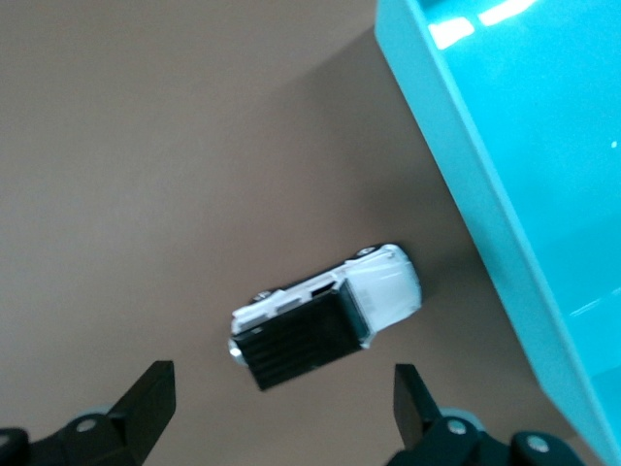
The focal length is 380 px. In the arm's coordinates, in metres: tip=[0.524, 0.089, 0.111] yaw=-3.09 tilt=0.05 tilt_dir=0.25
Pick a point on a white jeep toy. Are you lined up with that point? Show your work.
White jeep toy: pixel (330, 321)
Spot straight below the gripper: (298, 320)
Gap right in the image: about 0.019 m
Gap up in the image: about -0.001 m
Image right, in the arm's axes = (cos(yaw), sin(yaw)) = (cos(-3.09), sin(-3.09)) = (-0.999, -0.052)
Image up, in the arm's axes = (-sin(yaw), cos(yaw)) = (0.052, -0.999)
Move = gap right * image right + gap up * image up = 0.019 * (-0.999, -0.052) + (-0.001) * (0.052, -0.999) = (-0.019, 0.000) m
New position = tip + move = (0.524, 0.089) + (-0.019, 0.000) = (0.505, 0.089) m
Distance to move = sqrt((-0.019)^2 + 0.000^2) = 0.019 m
Lined up (within 0.02 m)? 0.019 < 0.02, so yes
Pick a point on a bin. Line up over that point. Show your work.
Bin: pixel (505, 165)
Spot straight below the gripper: (298, 320)
Gap right in the image: about 0.139 m
Gap up in the image: about 0.093 m
Image right, in the arm's axes = (cos(yaw), sin(yaw)) = (cos(-3.09), sin(-3.09)) = (-0.999, -0.052)
Image up, in the arm's axes = (-sin(yaw), cos(yaw)) = (0.052, -0.999)
Move = gap right * image right + gap up * image up = 0.139 * (-0.999, -0.052) + 0.093 * (0.052, -0.999) = (-0.134, -0.100) m
New position = tip + move = (0.524, 0.089) + (-0.134, -0.100) = (0.390, -0.011) m
Distance to move = sqrt((-0.134)^2 + (-0.100)^2) = 0.167 m
Lined up to begin with (within 0.02 m)? 0.167 >= 0.02, so no
